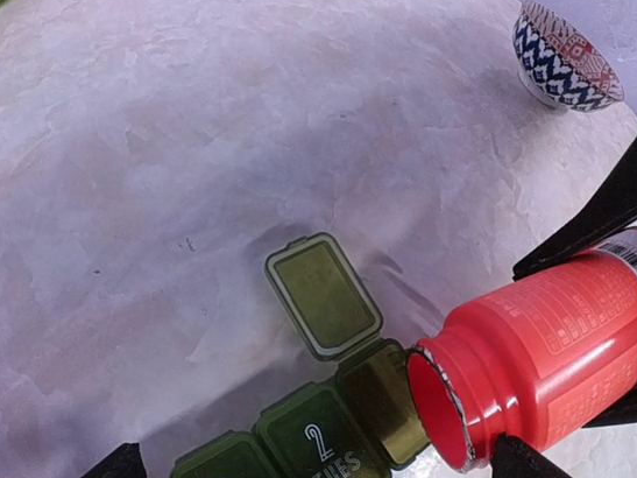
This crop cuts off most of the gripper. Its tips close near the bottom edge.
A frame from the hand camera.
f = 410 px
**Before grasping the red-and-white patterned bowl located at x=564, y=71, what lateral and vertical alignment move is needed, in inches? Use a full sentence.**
The sideways and vertical offset from the gripper's axis to the red-and-white patterned bowl is 7.2 inches right and 4.3 inches up.

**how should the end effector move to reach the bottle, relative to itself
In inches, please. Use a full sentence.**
To land the fingertips on the bottle, translate the gripper 2.0 inches right, 1.1 inches up and 0.3 inches forward.

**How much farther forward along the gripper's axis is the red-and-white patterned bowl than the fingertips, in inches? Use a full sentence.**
In the gripper's forward direction, the gap from the tips to the red-and-white patterned bowl measures 8.4 inches.

